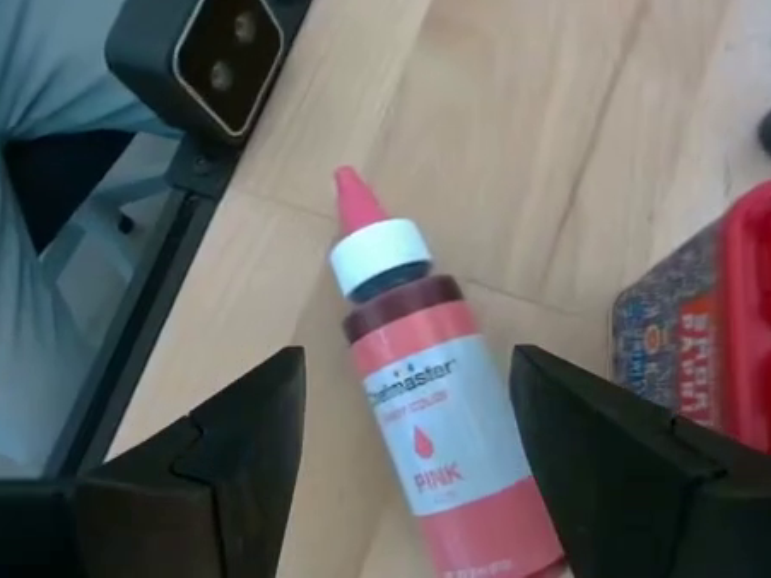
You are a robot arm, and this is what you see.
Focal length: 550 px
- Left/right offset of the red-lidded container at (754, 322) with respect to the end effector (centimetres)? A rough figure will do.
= right: 5
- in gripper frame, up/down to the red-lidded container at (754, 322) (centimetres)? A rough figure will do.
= up: 2
